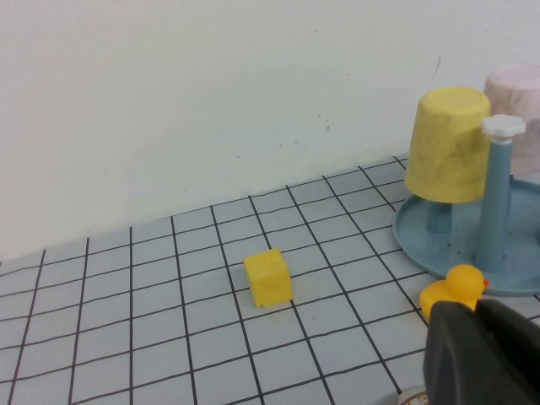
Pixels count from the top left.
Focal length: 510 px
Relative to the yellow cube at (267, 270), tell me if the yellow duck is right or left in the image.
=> Right
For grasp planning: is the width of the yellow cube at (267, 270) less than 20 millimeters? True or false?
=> False
